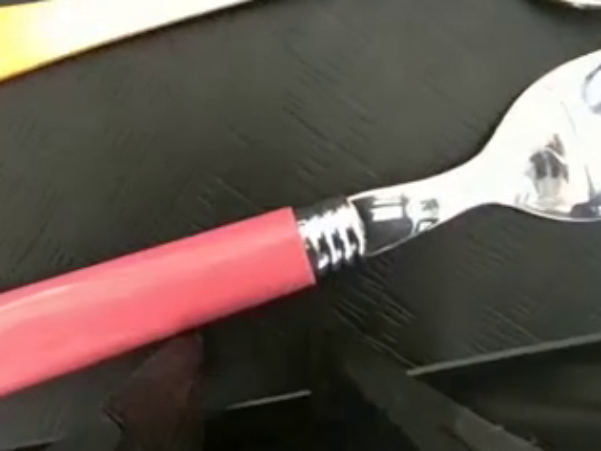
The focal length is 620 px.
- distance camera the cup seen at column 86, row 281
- No cup in view, so I can't say.
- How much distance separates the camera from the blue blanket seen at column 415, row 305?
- This photo doesn't show any blue blanket.
- Does the photo show a red-pink-handled fork?
- Yes.
